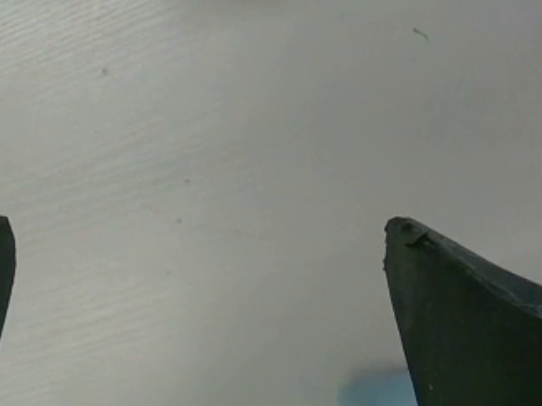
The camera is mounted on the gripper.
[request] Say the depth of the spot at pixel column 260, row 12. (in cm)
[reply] 32.2 centimetres.
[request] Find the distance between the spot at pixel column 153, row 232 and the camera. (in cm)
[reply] 33.2 centimetres.
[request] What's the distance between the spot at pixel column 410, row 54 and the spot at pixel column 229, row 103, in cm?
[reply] 9.2 centimetres.
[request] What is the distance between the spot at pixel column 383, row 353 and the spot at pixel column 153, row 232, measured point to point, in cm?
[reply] 13.0 centimetres.
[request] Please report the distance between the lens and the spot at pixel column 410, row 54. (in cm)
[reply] 32.5 centimetres.
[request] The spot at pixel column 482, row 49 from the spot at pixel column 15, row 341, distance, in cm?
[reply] 27.9 centimetres.
